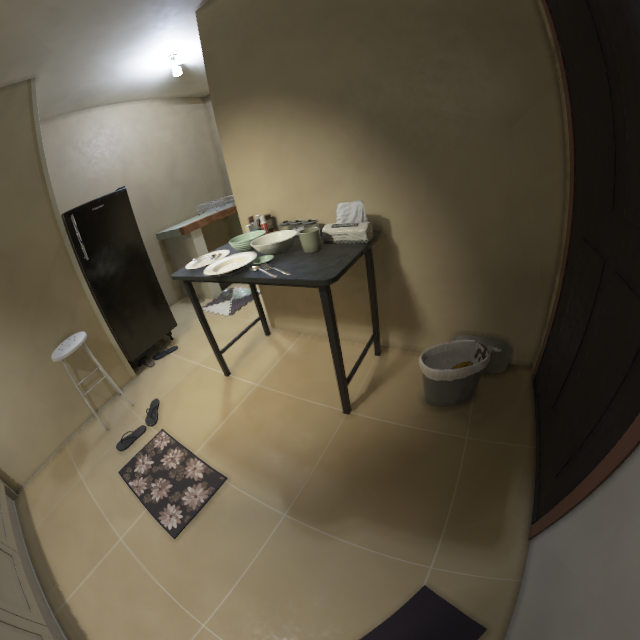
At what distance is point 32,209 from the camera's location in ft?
3.347

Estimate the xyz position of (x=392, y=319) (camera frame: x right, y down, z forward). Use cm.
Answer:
(42.4, -0.3, 161.5)

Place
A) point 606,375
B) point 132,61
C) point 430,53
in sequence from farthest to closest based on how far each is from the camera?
point 132,61
point 430,53
point 606,375

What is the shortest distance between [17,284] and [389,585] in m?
2.428

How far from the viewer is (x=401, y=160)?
1107 millimetres

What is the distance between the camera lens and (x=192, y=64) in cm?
171.4

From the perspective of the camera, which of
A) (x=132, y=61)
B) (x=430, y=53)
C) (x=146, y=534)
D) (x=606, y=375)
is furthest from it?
(x=132, y=61)

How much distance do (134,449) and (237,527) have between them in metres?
0.859

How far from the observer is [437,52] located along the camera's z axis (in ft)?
2.391

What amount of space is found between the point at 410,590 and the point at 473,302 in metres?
1.314

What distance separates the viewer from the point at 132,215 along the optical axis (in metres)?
1.724

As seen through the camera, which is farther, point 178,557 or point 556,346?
point 556,346

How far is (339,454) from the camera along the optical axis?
115.8 cm

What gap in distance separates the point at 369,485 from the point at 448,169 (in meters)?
1.381

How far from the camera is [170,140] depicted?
8.381 feet

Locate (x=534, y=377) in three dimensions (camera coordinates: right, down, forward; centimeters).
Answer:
(114.5, 30.7, 118.4)

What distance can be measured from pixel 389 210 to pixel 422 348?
83.2 centimetres

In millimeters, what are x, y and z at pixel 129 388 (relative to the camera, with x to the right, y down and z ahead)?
(-1480, 532, 1806)

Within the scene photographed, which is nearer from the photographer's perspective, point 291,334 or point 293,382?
point 293,382

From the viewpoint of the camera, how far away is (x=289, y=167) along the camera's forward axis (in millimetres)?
1380

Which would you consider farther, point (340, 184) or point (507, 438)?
point (340, 184)

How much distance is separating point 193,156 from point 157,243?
123.0cm

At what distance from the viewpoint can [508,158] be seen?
86.5cm
